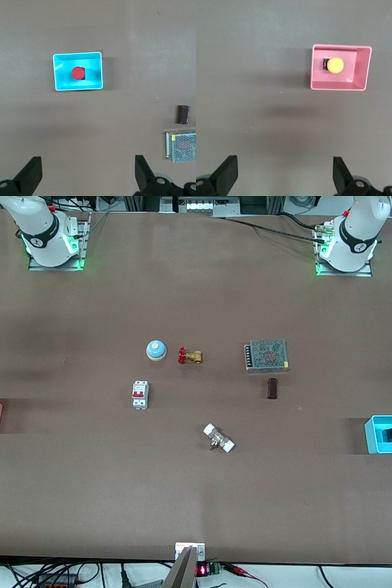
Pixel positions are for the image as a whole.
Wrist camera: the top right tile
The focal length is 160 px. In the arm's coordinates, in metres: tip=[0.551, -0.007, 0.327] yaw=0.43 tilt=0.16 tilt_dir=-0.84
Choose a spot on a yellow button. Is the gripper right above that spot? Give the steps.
Yellow button: pixel (334, 65)
Spot straight below the gripper: (287, 92)
Error right in the picture ≈ 0.113 m
Error up in the picture ≈ 0.080 m
Picture right, in the arm's axes = (cos(yaw), sin(yaw)) = (cos(0.43), sin(0.43)) = (0.909, 0.417)
Picture up, in the arm's axes = (-sin(yaw), cos(yaw)) = (-0.417, 0.909)
Move = error right × picture right + error up × picture up = 0.113 × (0.909, 0.417) + 0.080 × (-0.417, 0.909) = (0.069, 0.120) m
New position = tip + move = (0.551, -0.007) + (0.069, 0.120) = (0.620, 0.113) m
Length of the move = √(0.069² + 0.120²) = 0.138 m
Lined up (within 0.02 m)? 0.138 ≥ 0.02, so no
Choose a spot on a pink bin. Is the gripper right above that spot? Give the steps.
Pink bin: pixel (363, 67)
Spot straight below the gripper: (287, 92)
Error right in the picture ≈ 0.203 m
Error up in the picture ≈ 0.073 m
Picture right, in the arm's axes = (cos(yaw), sin(yaw)) = (cos(0.43), sin(0.43)) = (0.909, 0.417)
Picture up, in the arm's axes = (-sin(yaw), cos(yaw)) = (-0.417, 0.909)
Move = error right × picture right + error up × picture up = 0.203 × (0.909, 0.417) + 0.073 × (-0.417, 0.909) = (0.154, 0.151) m
New position = tip + move = (0.551, -0.007) + (0.154, 0.151) = (0.705, 0.144) m
Length of the move = √(0.154² + 0.151²) = 0.216 m
Lined up (within 0.02 m)? 0.216 ≥ 0.02, so no
